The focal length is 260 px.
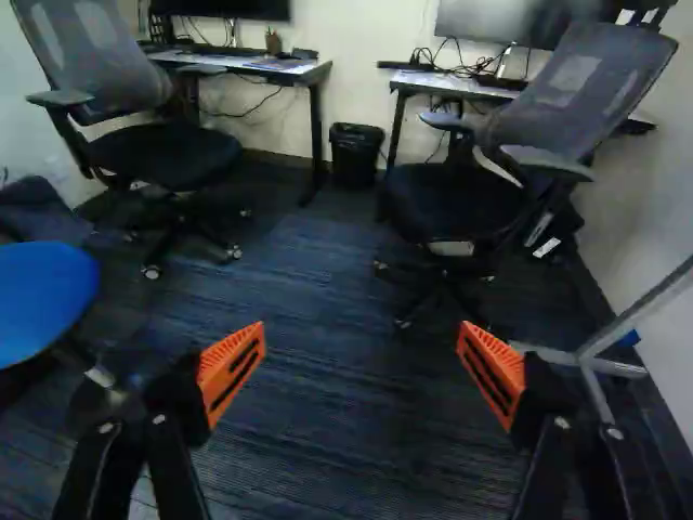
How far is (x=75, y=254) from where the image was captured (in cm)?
54.7

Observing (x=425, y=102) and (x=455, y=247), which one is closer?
(x=455, y=247)

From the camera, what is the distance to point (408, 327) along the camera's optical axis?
1.14 metres

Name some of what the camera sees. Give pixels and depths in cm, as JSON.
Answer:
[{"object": "black waste bin", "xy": [355, 158], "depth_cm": 181.5}, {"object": "small cup", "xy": [273, 42], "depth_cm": 157.6}]

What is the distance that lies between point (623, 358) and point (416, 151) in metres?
1.67

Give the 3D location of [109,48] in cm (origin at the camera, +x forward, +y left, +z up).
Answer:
(96.1, 96.4, 87.0)

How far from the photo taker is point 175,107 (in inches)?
46.02

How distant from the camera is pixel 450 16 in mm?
1282

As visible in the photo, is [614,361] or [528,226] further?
[614,361]

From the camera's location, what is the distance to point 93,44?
3.032ft

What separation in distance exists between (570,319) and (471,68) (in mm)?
1477

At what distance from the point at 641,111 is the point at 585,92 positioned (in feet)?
3.14

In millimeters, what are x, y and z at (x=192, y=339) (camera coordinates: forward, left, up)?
(1026, 654, -279)

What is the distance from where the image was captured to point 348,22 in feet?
4.88

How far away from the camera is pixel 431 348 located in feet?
3.52

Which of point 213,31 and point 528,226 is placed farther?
point 213,31

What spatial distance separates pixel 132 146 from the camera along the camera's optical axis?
1.03 meters

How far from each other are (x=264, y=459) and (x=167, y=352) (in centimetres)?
55.2
